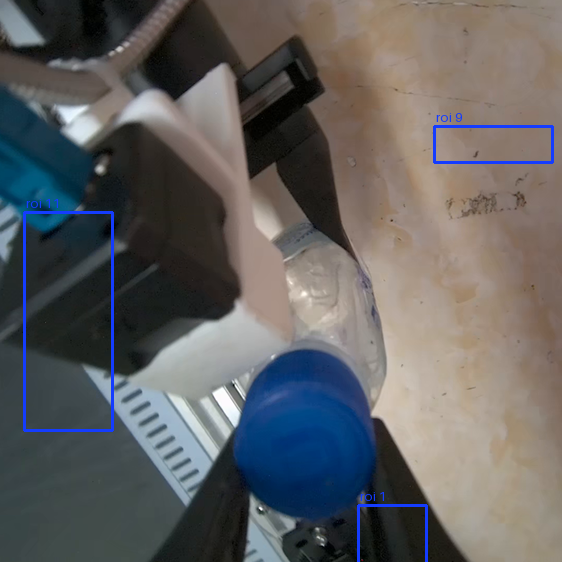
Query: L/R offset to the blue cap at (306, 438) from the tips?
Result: Compared with the fingertips, the blue cap at (306, 438) sits off to the side by 1mm left.
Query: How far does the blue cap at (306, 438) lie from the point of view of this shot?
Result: The blue cap at (306, 438) lies at roughly 72mm from the camera.
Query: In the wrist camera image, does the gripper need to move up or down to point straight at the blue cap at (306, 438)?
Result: As shown by the wrist cam, the gripper reaches the blue cap at (306, 438) in aim by moving up.
